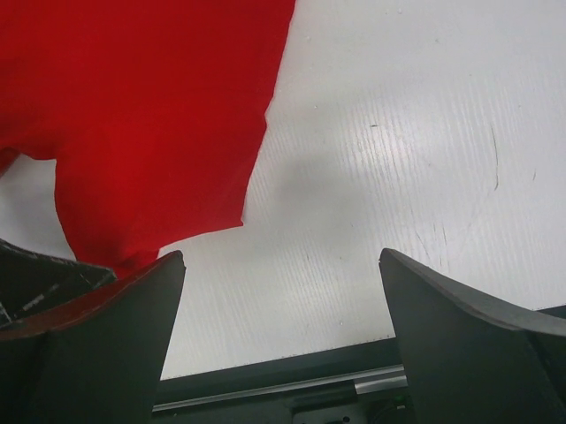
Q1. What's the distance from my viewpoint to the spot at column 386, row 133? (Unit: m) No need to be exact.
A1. 0.27 meters

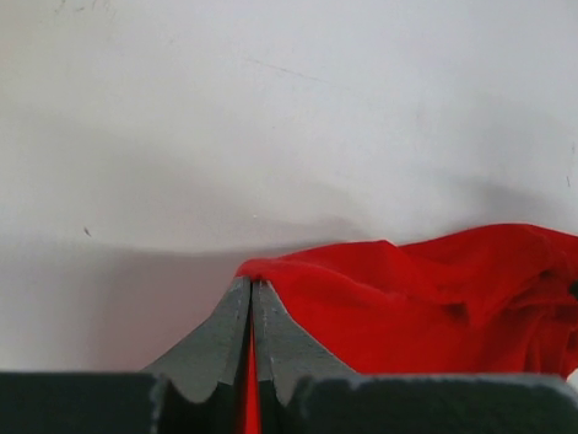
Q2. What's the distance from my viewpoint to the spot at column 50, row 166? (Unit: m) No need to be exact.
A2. 0.34 meters

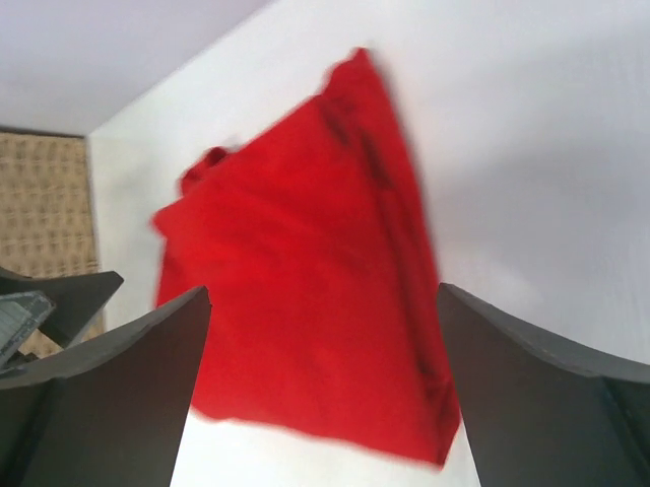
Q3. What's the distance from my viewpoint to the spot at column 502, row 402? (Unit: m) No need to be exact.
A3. 0.10 meters

